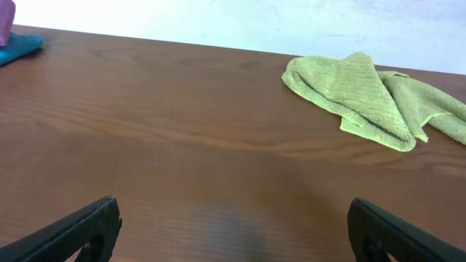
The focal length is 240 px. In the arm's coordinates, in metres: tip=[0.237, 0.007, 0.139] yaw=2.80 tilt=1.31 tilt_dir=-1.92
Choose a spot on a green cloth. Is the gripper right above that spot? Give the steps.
Green cloth: pixel (386, 104)
Going straight down, the gripper lands: below the image
Gap right in the image: about 0.235 m
Gap up in the image: about 0.248 m
Image right, in the arm's axes = (cos(yaw), sin(yaw)) = (cos(2.80), sin(2.80)) = (-0.942, 0.335)
Image up, in the arm's axes = (-sin(yaw), cos(yaw)) = (-0.335, -0.942)
Move = gap right * image right + gap up * image up = 0.235 * (-0.942, 0.335) + 0.248 * (-0.335, -0.942) = (-0.304, -0.155) m
Target = tip + move = (0.237, 0.007) + (-0.304, -0.155) = (-0.067, -0.148) m
Length of the move = sqrt((-0.304)^2 + (-0.155)^2) = 0.341 m
Lined up (within 0.02 m)? 0.341 >= 0.02, so no
